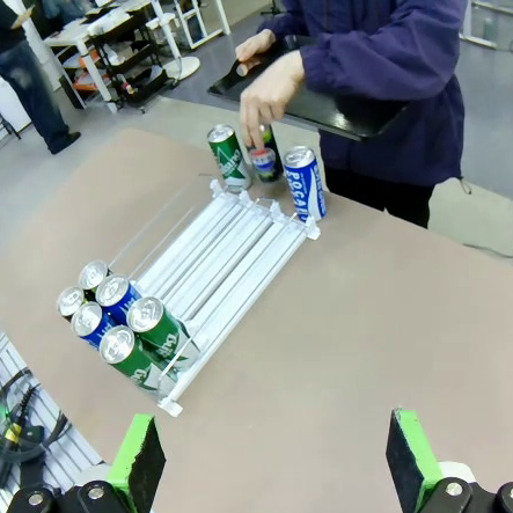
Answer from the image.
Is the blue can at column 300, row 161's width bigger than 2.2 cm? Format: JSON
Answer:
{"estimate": true}
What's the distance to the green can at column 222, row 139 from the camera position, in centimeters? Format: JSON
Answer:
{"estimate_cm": 70.0}
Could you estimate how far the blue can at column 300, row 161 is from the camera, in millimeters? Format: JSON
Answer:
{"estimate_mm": 621}
